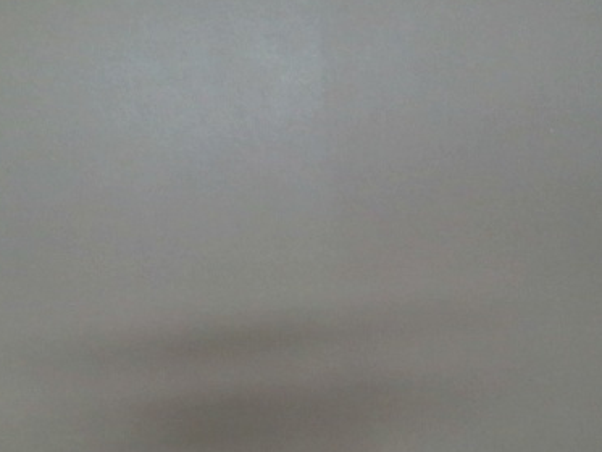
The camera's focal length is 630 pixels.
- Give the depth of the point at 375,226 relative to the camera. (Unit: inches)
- Around 25.2 in.
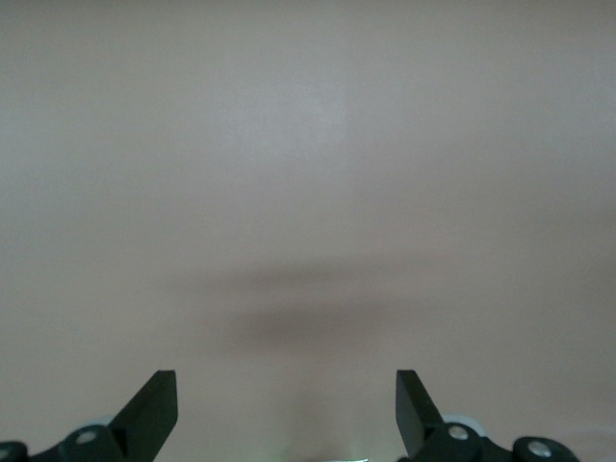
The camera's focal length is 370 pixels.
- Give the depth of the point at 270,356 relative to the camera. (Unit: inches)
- Around 26.3 in.
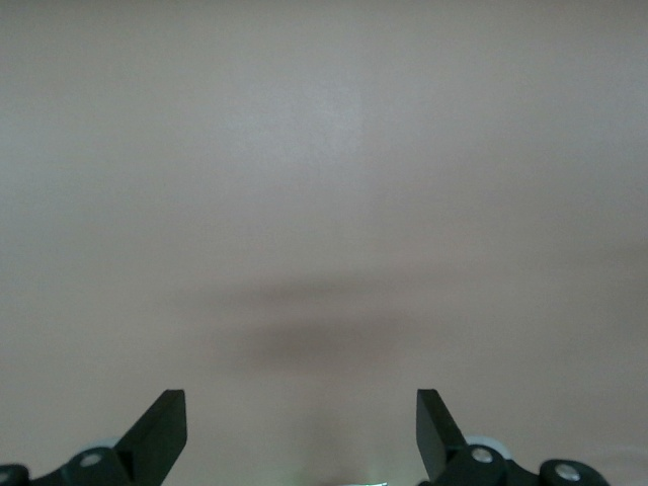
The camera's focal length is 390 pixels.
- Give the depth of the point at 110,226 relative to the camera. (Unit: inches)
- Around 24.4 in.
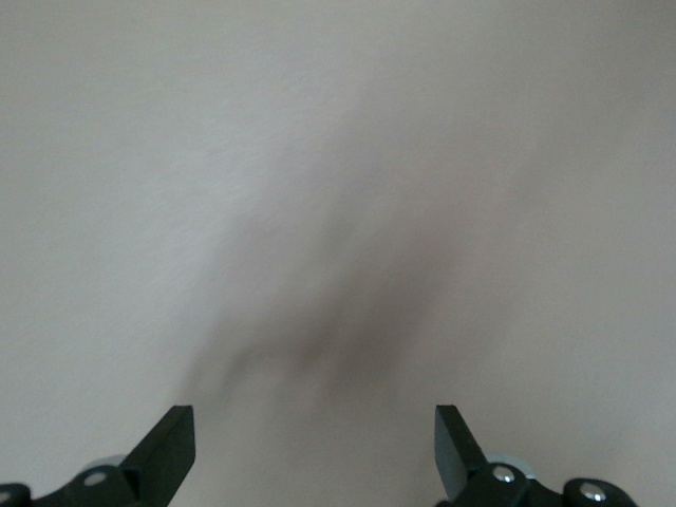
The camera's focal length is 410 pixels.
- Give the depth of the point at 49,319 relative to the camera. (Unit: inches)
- Around 7.8 in.
